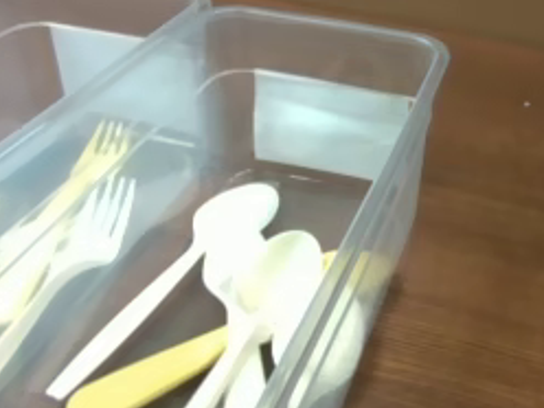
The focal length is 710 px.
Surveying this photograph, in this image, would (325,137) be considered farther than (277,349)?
Yes

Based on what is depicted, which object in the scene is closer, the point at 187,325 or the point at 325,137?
the point at 187,325

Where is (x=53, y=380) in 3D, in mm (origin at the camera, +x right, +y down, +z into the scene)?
(-87, 73, 317)

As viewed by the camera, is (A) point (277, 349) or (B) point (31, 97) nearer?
(A) point (277, 349)

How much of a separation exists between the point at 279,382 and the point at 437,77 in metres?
0.193

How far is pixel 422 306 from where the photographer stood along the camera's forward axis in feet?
1.110

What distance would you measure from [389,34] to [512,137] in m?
0.146

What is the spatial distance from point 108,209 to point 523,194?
0.230 m

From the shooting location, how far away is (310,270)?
0.330 meters

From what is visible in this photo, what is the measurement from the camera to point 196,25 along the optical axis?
1.288ft

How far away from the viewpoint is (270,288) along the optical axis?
1.060 ft

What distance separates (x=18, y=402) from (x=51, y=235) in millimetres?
82

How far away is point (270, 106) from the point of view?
417 mm

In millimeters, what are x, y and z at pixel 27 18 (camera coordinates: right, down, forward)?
(-132, -103, 442)

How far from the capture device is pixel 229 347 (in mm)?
307

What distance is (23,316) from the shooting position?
0.350 m

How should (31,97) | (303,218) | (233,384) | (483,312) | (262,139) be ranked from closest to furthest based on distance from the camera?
(233,384), (483,312), (303,218), (262,139), (31,97)

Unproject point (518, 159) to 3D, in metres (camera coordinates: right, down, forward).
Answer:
(0.158, -0.030, 0.440)

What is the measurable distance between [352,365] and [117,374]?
9.4 centimetres

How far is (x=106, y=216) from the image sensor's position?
15.21 inches

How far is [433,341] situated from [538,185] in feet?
0.491

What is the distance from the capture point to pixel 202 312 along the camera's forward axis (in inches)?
13.47

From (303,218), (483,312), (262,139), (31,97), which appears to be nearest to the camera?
(483,312)
